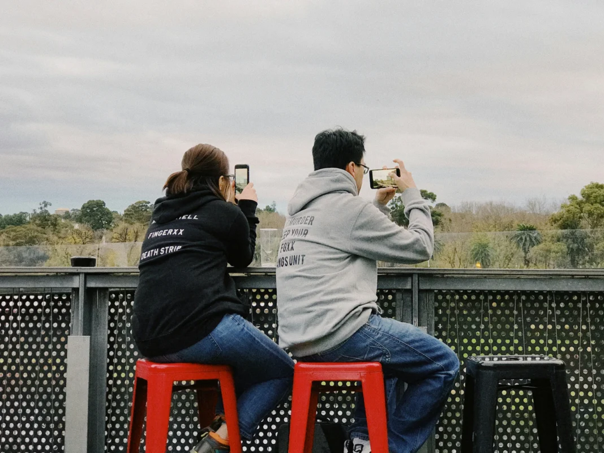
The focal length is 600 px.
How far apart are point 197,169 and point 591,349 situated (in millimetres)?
1790

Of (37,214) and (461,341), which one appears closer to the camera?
(461,341)

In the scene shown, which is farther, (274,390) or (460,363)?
(460,363)

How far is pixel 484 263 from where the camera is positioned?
18.3 meters

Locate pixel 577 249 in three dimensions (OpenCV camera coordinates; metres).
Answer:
(10.75, 0.92, 23.56)

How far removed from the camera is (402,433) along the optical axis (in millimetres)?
2129

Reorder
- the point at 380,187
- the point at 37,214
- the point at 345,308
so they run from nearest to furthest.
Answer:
the point at 345,308 < the point at 380,187 < the point at 37,214

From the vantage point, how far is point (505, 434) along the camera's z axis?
8.43ft

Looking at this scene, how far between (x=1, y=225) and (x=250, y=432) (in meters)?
12.4

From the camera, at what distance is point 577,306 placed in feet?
8.39

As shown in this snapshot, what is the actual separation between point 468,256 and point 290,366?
14506mm

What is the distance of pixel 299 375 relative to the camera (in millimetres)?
1994

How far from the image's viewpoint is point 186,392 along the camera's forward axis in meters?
2.74

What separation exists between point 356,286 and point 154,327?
710 millimetres

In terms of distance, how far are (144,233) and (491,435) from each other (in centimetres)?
151

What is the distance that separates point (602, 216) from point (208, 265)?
106 feet

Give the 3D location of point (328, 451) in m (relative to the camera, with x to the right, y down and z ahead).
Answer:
(0.11, 0.92, 2.48)

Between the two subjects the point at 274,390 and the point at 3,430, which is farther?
the point at 3,430

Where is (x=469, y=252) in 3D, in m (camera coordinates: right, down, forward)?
(4.52, 0.69, 16.30)

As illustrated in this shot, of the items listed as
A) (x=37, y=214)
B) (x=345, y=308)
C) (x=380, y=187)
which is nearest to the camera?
(x=345, y=308)

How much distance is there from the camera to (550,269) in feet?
8.08

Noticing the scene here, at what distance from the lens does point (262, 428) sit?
267cm

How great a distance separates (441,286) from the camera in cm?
253
